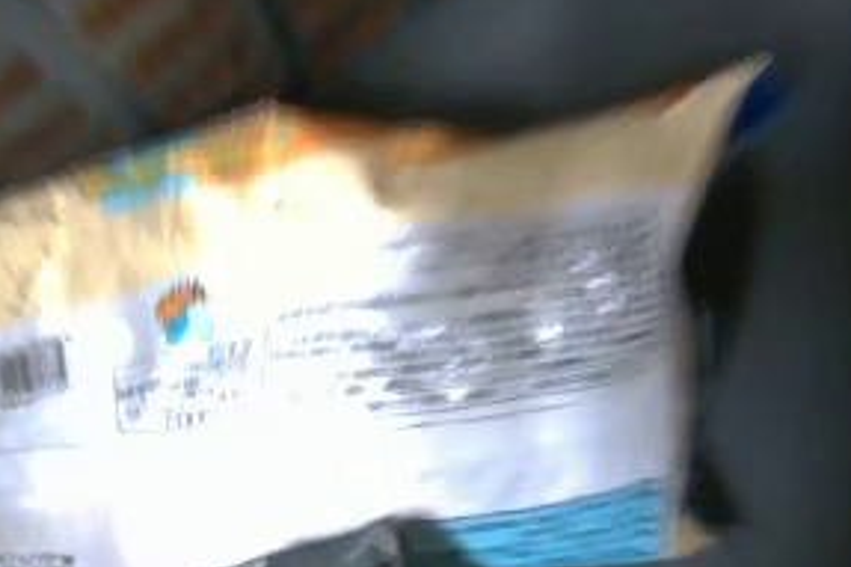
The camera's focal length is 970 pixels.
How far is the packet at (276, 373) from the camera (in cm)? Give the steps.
True span ~ 9.5 cm
Opposite edges: (246, 112), (296, 537)
Apparent span = sqrt((296 - 246)**2 + (537 - 112)**2) = 428 px
Distance = focal length * true span / apparent span = 970 * 9.5 / 428 = 21.5 cm
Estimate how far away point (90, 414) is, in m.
0.21
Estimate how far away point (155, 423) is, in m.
0.21
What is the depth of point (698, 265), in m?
0.25
